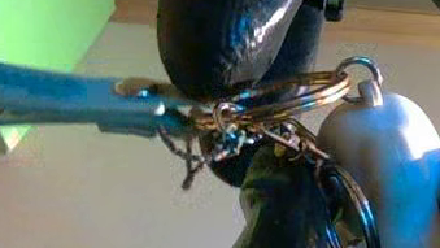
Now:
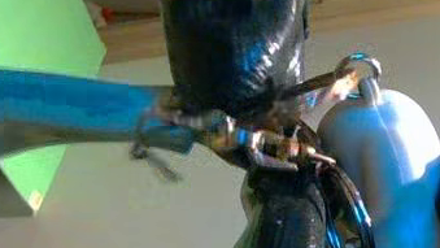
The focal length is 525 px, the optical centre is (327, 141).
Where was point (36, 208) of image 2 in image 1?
[11, 147]
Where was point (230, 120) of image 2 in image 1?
moved
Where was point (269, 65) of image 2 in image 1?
moved
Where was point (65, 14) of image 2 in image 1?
out of view
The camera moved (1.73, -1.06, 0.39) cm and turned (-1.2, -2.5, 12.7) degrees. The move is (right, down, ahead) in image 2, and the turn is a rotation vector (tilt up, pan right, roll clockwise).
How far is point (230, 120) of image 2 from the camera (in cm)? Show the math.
In image 1: it moved, so can't triangulate
Depth by eye ≈ 8.0 cm
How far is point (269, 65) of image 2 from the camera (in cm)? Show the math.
In image 1: it moved, so can't triangulate
Depth by eye ≈ 8.5 cm
